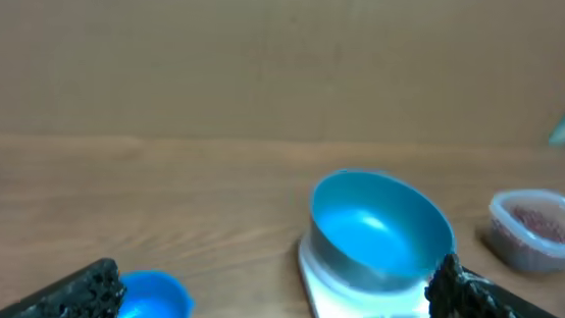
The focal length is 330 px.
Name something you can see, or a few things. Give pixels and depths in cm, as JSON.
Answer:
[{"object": "bowl", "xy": [377, 226], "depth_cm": 45.5}]

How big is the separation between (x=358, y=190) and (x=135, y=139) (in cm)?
41.4

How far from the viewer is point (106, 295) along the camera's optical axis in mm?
88

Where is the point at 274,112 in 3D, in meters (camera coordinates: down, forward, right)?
(-0.093, 0.669, -0.015)

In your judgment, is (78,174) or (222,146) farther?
(222,146)

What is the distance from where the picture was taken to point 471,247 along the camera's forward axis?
1.682 feet

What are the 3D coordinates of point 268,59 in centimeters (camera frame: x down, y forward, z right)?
(-18.2, 60.6, -2.5)

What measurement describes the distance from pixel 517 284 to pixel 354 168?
310mm

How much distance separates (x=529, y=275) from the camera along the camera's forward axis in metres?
0.481

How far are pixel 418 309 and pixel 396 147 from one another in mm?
433

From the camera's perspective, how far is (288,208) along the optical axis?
0.519 metres

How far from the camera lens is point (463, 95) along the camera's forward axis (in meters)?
0.765

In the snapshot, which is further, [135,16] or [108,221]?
[135,16]

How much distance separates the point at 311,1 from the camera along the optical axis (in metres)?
0.568

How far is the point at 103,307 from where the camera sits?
87mm

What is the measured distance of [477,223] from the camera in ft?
1.852

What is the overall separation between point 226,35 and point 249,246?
0.353 metres

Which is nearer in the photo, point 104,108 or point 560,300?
point 560,300
